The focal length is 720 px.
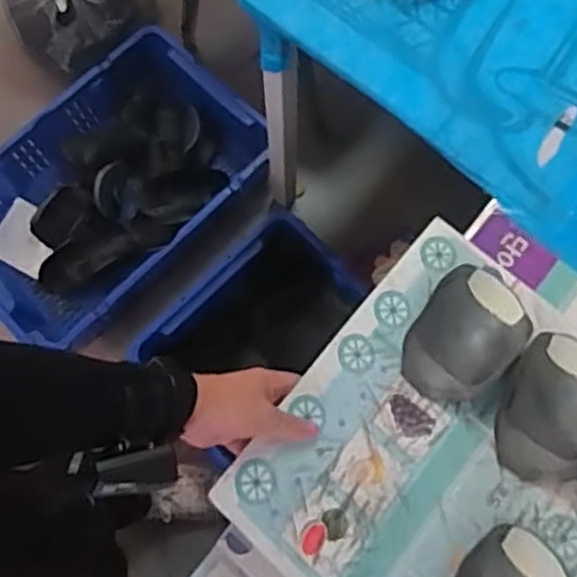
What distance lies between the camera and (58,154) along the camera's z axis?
1682 millimetres

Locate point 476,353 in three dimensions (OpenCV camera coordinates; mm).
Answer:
(194, 64, 767)

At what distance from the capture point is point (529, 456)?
764 mm

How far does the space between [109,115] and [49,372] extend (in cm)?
130.3

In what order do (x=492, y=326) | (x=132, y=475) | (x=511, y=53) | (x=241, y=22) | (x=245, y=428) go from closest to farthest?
1. (x=132, y=475)
2. (x=245, y=428)
3. (x=492, y=326)
4. (x=511, y=53)
5. (x=241, y=22)

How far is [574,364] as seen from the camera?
0.78m

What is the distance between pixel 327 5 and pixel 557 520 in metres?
0.66

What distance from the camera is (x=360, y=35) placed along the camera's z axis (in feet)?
2.96

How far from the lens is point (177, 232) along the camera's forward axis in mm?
1525

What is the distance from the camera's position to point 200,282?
147.0 cm

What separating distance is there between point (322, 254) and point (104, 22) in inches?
28.65

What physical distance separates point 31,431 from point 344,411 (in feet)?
1.05

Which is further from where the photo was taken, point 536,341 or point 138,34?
point 138,34

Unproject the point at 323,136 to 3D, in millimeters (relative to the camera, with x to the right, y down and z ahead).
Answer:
(81, -360, 1655)

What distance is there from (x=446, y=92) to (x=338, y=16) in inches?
7.02

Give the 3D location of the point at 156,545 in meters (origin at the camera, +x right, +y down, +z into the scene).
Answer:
(-0.263, 0.498, 1.490)

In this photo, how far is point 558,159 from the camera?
84.7cm

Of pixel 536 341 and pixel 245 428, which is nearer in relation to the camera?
pixel 245 428

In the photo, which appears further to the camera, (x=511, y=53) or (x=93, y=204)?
(x=93, y=204)

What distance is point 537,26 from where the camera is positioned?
899mm

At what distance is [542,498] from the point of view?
0.77 m

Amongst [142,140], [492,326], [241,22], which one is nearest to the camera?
[492,326]

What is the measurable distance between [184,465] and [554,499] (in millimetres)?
896
